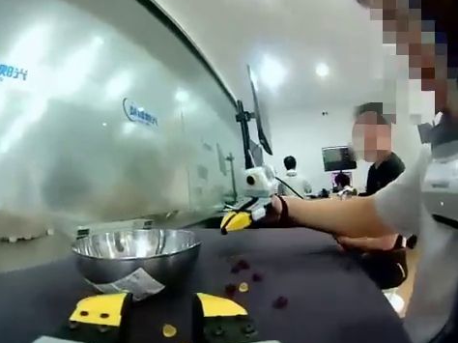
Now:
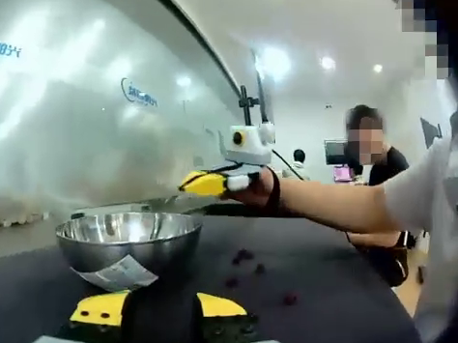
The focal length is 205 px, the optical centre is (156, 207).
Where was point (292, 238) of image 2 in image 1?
[289, 247]
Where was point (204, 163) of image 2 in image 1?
[203, 177]
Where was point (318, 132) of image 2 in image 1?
[315, 140]
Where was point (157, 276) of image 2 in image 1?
[164, 286]
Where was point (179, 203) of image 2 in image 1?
[179, 217]
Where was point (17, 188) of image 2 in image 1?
[24, 204]
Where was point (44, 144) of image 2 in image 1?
[49, 161]
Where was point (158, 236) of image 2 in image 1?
[163, 251]
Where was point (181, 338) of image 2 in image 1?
[187, 340]
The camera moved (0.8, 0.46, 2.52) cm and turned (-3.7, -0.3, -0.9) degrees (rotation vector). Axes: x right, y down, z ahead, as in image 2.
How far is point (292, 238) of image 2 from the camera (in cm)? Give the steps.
Same point in image 1: (289, 247)
Lens distortion: too large to triangulate
Estimated depth ≈ 44.9 cm
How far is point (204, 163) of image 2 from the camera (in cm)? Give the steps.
Same point in image 1: (203, 177)
Lens distortion: small
Without the rotation = (203, 177) rotated by (3.7, 0.3, 0.9) degrees = (205, 164)
Shift in x = 205 - 204 = 1 px, too small to triangulate
Estimated depth ≈ 146.3 cm
